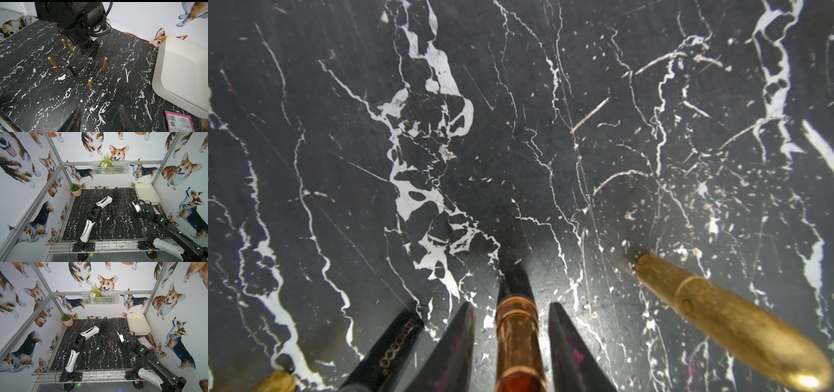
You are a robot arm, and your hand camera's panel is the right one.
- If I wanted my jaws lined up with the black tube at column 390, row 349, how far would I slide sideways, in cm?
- Left: 6.1 cm.
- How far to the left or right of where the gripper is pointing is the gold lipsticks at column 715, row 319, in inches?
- Right: 3.0 in.
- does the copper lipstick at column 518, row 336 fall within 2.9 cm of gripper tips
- Yes.
